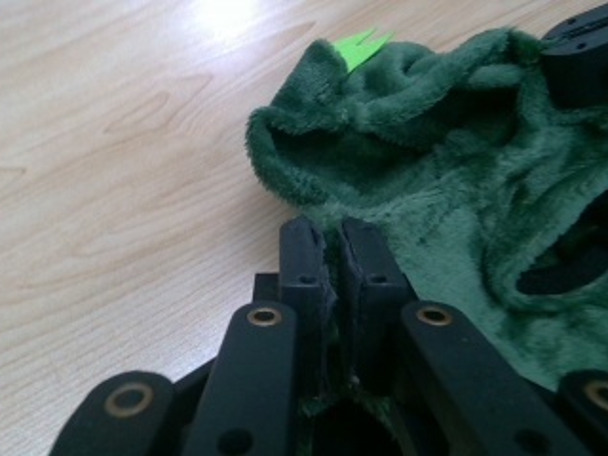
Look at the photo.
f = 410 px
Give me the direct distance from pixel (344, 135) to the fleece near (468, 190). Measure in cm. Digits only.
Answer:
4.6
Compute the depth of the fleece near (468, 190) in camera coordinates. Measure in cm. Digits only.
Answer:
14.4
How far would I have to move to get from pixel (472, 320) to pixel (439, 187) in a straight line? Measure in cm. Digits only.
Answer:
4.6
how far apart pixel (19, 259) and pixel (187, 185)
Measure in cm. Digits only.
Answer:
7.2
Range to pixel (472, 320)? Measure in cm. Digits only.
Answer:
13.1
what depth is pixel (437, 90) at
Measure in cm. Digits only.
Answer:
13.3
